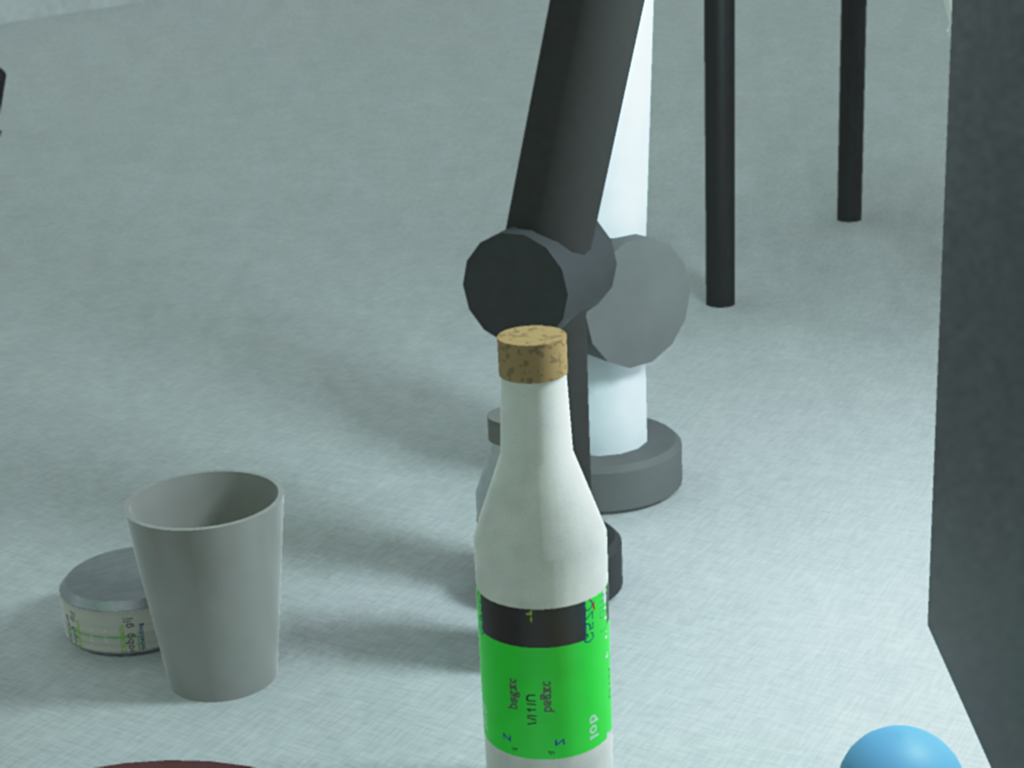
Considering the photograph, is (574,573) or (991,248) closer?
(991,248)

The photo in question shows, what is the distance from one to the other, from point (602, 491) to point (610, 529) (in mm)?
103

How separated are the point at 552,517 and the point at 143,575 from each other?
27.0 cm

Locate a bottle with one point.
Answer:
(541, 575)

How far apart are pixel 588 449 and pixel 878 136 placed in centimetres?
154.7

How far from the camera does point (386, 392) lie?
54.13 inches

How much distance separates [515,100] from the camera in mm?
2858

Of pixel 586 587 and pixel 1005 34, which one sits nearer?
pixel 1005 34

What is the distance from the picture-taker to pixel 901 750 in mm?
710

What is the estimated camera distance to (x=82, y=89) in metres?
3.235

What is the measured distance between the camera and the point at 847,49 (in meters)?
1.824

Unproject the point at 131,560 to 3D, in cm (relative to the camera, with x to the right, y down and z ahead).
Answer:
(-22.8, 10.6, 98.5)

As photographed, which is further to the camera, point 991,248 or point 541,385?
point 541,385

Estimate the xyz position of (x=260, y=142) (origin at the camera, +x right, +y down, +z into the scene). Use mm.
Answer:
(-392, -376, 2565)

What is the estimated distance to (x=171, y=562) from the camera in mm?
853

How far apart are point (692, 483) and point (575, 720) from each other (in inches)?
17.07

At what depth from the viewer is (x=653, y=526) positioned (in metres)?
1.087

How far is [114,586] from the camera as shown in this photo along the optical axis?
951mm
